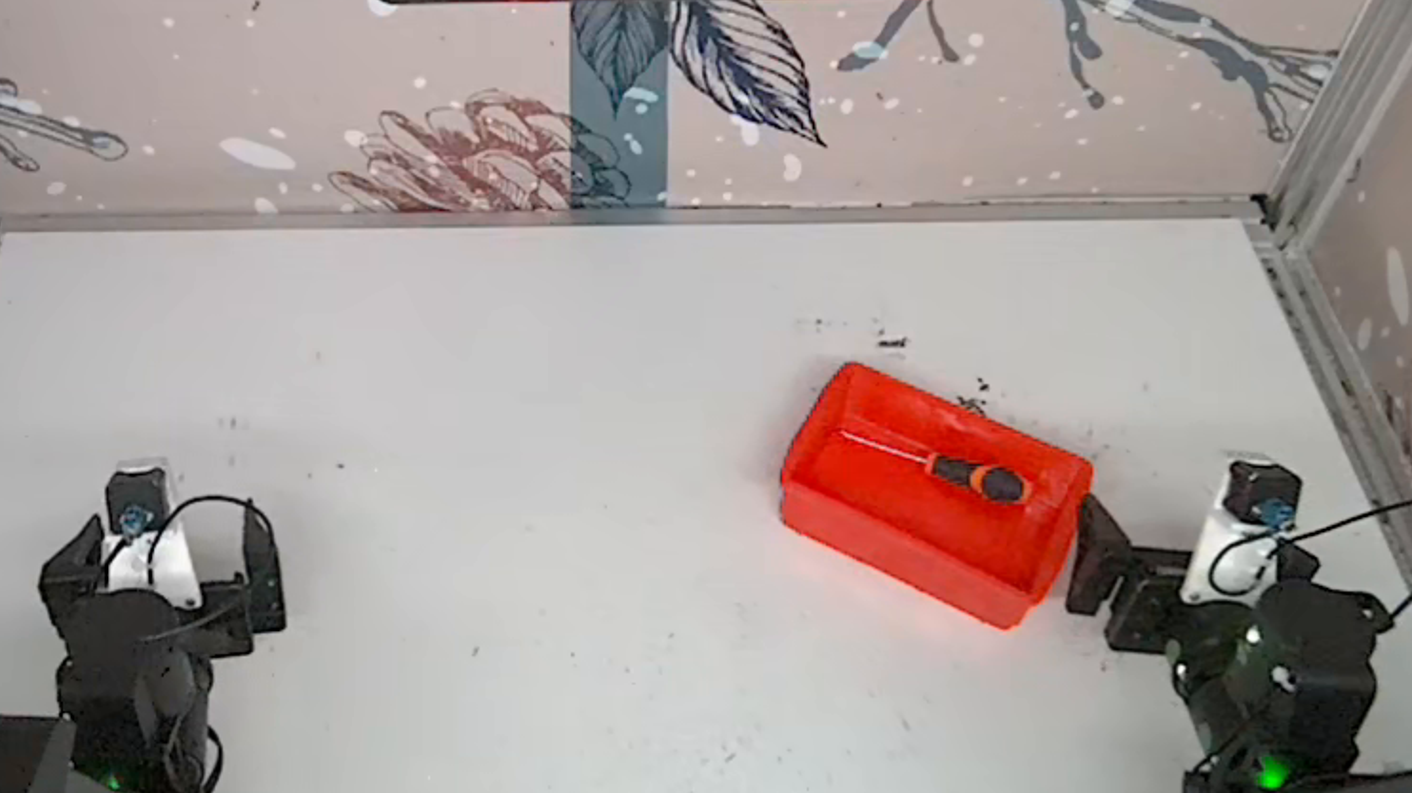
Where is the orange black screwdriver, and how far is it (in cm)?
(1000, 485), 102.4 cm
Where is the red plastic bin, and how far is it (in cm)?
(939, 497), 104.6 cm
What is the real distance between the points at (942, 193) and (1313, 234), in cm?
33.5
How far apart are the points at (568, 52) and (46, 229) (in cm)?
50.6
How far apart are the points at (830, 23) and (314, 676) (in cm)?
65.5
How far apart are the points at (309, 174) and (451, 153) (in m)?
0.133
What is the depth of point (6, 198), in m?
1.260
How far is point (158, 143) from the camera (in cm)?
122.0
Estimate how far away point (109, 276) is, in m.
1.224
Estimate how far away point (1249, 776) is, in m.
0.730
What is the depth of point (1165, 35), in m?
1.143
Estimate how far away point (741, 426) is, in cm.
105.3
